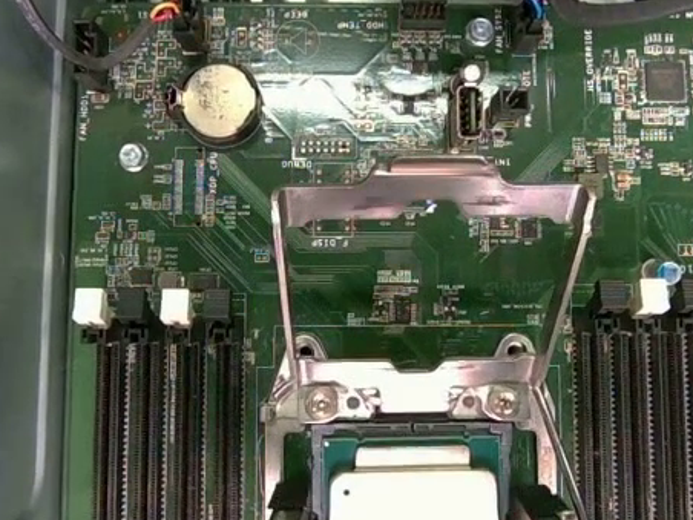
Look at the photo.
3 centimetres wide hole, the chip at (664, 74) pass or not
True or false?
True.

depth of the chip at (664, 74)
Around 16.8 centimetres.

